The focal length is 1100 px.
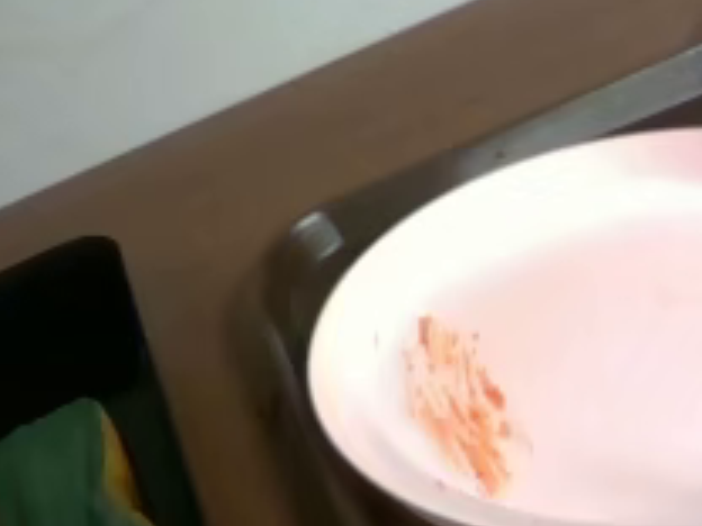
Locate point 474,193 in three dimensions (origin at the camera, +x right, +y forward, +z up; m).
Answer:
(0.042, 0.428, 0.025)

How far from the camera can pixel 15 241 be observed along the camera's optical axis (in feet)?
1.887

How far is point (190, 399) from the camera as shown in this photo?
0.413 m

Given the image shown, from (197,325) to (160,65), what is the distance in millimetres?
209

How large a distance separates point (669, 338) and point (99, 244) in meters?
0.212

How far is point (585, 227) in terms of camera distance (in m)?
0.421

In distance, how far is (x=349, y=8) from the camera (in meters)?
0.624

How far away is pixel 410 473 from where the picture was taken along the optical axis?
0.340 meters

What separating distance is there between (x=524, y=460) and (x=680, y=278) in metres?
0.089

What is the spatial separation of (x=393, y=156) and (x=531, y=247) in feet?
0.388

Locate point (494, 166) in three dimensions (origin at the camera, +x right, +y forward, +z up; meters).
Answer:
(0.055, 0.474, 0.039)

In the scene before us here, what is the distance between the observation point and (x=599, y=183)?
425mm

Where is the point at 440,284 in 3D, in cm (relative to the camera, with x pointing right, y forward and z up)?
(3.0, 41.5, -0.8)

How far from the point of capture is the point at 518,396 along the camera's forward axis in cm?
36.5

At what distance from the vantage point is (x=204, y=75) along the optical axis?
0.617m

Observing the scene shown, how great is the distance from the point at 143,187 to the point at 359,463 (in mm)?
285

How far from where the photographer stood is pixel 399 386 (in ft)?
1.248
